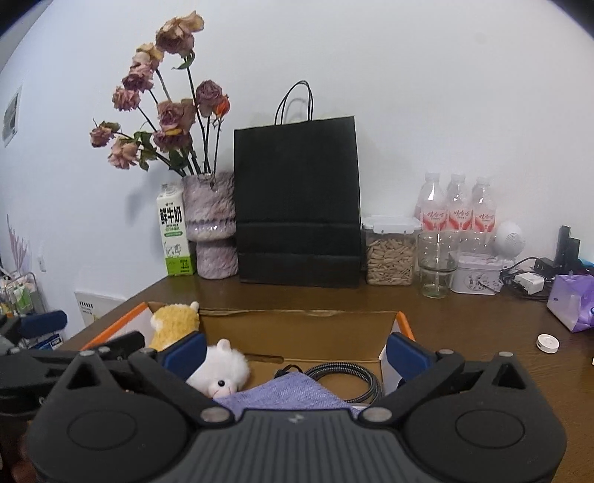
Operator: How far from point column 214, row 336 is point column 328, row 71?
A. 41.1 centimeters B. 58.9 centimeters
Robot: B. 58.9 centimeters
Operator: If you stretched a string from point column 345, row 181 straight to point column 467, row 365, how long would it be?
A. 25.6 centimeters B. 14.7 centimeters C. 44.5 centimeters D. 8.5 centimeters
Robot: C. 44.5 centimeters
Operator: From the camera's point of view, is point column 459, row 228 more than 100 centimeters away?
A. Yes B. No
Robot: B. No
